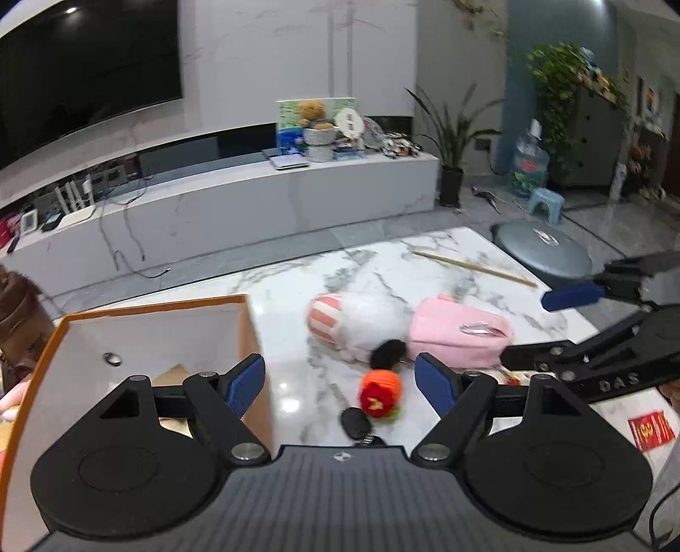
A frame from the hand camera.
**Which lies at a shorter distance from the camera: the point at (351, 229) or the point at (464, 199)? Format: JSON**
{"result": "point at (351, 229)"}

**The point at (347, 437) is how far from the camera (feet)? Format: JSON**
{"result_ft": 0.9}

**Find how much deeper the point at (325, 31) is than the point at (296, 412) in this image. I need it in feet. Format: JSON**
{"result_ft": 2.8}

